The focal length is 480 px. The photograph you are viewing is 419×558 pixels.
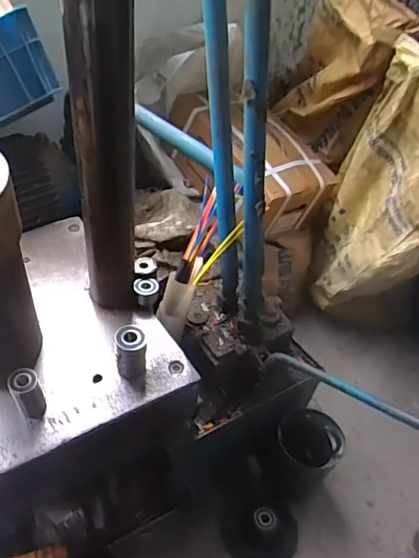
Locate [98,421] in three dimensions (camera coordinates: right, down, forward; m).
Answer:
(-0.136, 0.175, 0.559)

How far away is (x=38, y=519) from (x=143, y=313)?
426 millimetres

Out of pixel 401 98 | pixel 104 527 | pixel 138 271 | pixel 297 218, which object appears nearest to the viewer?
pixel 138 271

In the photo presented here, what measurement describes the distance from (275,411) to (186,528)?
286 millimetres

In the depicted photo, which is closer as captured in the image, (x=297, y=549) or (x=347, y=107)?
(x=297, y=549)

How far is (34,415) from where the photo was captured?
1.813ft

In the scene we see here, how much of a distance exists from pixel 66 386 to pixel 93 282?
0.505 feet

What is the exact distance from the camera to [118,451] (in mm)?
896

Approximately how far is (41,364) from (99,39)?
1.240 ft

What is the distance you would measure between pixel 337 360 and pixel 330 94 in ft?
2.035

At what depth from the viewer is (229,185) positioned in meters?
0.700

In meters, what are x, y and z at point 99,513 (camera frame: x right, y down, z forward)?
(-0.210, 0.451, 0.851)

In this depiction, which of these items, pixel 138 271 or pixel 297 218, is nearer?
pixel 138 271

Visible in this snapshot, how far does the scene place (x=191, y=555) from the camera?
2.797 feet

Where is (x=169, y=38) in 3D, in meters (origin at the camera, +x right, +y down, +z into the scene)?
(-0.106, -0.543, 1.221)

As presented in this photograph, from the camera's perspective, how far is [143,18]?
120.7cm

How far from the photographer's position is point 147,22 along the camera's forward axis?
1.212 m

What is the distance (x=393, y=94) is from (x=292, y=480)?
768mm

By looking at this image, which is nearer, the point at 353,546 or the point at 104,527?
the point at 104,527

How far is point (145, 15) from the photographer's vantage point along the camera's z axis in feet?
3.953

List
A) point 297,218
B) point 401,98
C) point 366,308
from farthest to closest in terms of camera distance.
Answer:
point 366,308
point 297,218
point 401,98

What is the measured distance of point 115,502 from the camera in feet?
2.838

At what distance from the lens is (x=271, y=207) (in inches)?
44.59
